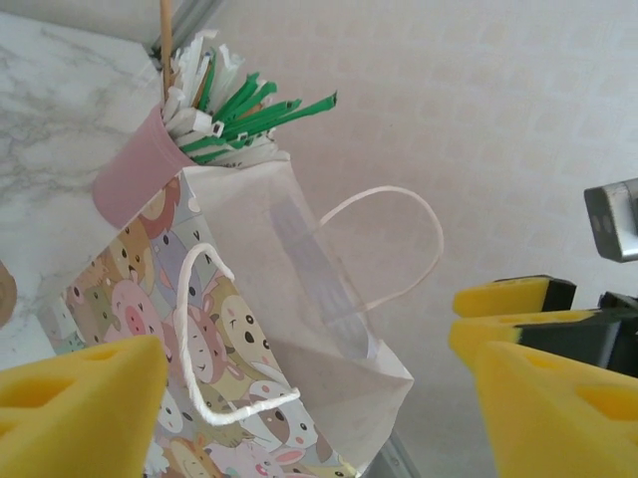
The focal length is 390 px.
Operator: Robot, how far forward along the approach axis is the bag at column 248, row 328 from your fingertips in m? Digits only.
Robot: 0.098
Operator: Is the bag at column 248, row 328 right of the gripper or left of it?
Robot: left
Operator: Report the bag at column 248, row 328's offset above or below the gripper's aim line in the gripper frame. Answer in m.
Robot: down by 0.081
